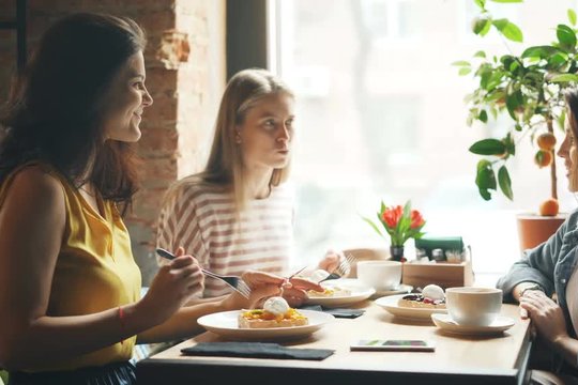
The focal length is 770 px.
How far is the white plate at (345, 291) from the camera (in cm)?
186.8
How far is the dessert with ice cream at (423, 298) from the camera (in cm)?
175.1
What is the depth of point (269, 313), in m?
1.530
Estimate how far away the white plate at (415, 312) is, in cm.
169.5
